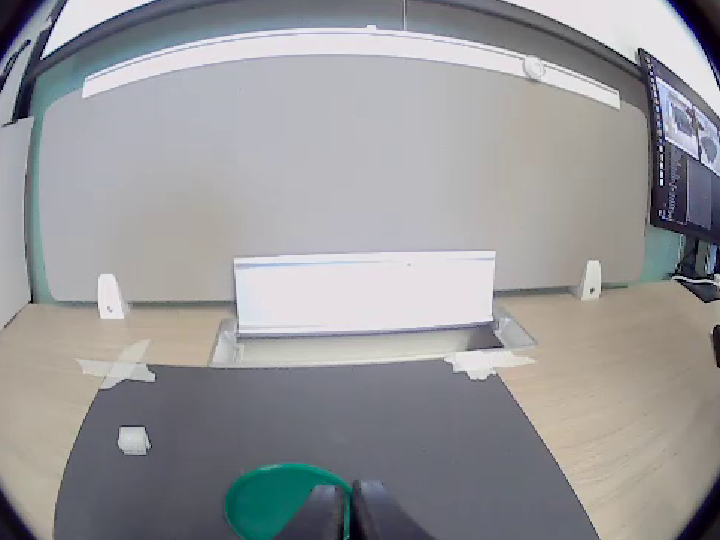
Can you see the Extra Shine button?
nope
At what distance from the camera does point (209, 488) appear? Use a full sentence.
Seen from the camera, point (209, 488) lies at a depth of 23.2 centimetres.
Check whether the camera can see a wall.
yep
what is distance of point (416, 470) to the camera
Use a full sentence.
Measured from the camera, point (416, 470) is 26.6 centimetres away.
